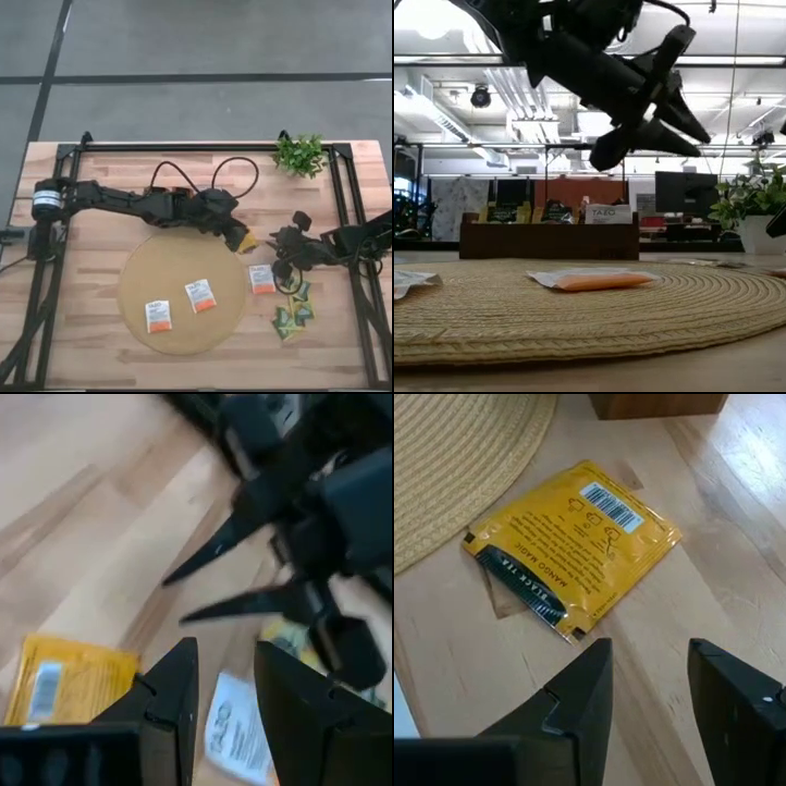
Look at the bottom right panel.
Measured from the camera, point [723, 614] sits behind point [534, 680] by 0.9 in.
Looking at point [407, 772] and the glossy yellow sachet at pixel [571, 543], what sits nearer the lens is point [407, 772].
Point [607, 673] sits 3.3 in from the camera.
